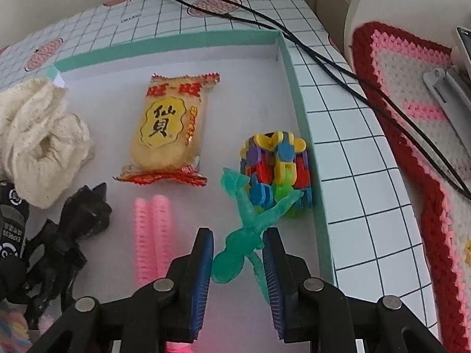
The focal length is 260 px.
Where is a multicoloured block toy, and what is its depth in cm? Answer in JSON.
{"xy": [273, 158], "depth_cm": 14.1}
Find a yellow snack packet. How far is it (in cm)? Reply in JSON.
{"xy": [167, 137], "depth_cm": 15.2}
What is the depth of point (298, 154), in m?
0.139
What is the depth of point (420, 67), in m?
0.222
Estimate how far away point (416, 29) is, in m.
0.206
